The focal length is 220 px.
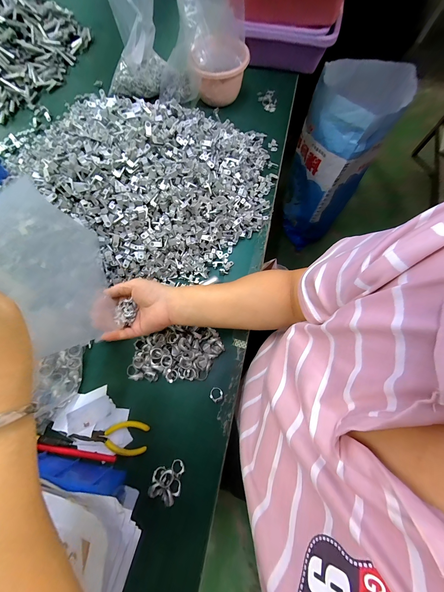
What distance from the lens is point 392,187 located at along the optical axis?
1.12m

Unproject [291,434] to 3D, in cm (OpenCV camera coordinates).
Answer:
(6.3, 12.7, 20.0)

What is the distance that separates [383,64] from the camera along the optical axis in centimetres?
60.4

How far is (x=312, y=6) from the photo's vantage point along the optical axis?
433 mm

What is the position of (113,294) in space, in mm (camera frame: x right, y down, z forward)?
(-166, -2, 334)

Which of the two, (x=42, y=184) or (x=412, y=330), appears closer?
(x=412, y=330)

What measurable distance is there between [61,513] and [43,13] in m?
1.14

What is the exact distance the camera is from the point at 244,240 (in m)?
0.47

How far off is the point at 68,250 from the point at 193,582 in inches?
22.27

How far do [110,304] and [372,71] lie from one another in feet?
3.02

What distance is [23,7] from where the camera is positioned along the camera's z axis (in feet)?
1.92

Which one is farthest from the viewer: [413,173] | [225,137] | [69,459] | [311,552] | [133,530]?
[413,173]

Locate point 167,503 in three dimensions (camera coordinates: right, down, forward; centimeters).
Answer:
(-8.1, 30.6, 32.4)

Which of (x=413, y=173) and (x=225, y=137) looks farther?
(x=413, y=173)

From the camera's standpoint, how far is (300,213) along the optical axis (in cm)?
112.0

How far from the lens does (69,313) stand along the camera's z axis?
1.253 ft

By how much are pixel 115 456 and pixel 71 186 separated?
1.456 feet

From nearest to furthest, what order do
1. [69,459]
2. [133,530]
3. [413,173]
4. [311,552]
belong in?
[311,552] < [133,530] < [69,459] < [413,173]

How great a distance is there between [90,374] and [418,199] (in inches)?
63.49

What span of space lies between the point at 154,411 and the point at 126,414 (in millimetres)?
47

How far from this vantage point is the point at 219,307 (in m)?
0.32

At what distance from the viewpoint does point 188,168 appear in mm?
398

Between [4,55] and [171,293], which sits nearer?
[171,293]
